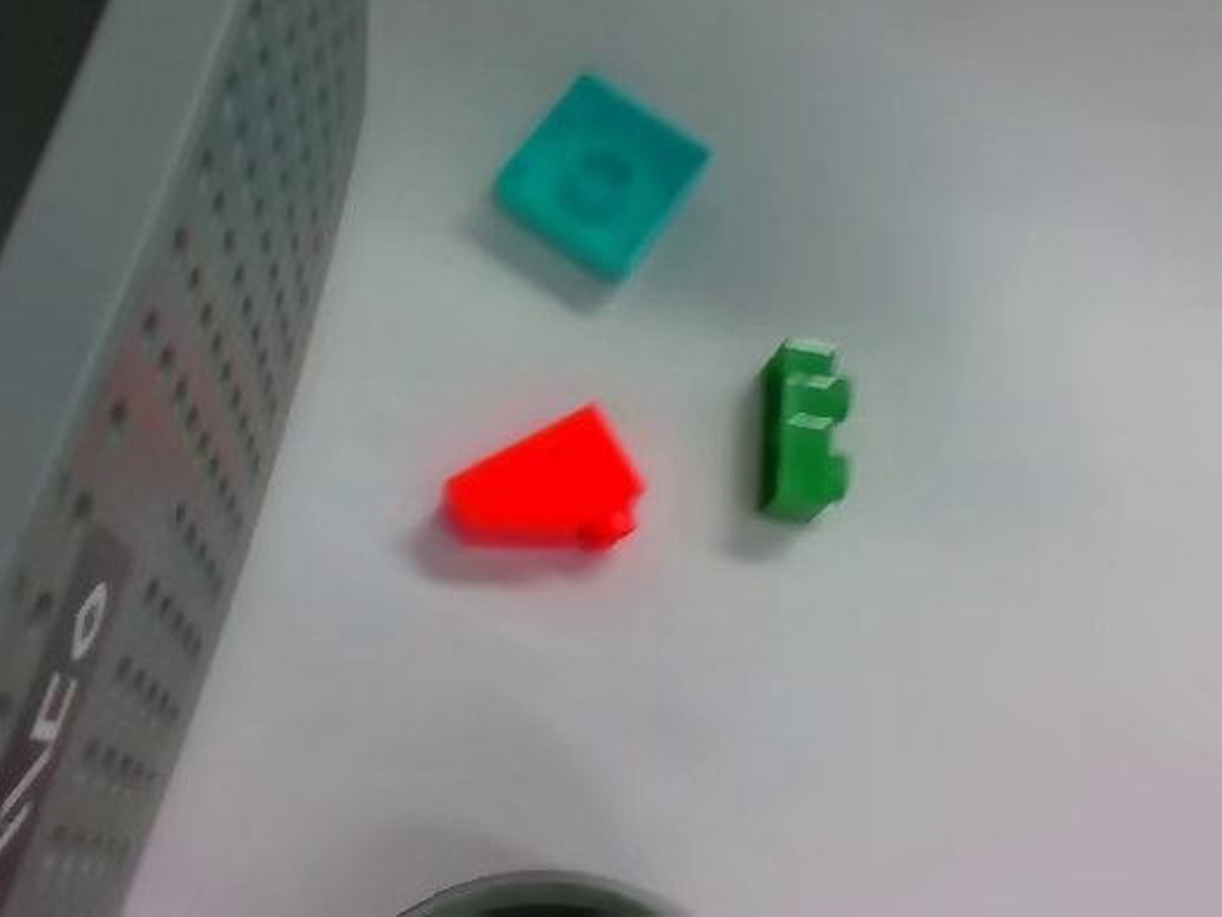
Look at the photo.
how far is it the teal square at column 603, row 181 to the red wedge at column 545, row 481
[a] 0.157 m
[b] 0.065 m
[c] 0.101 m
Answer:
b
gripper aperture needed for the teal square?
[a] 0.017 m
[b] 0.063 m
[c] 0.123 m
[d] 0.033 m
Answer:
d
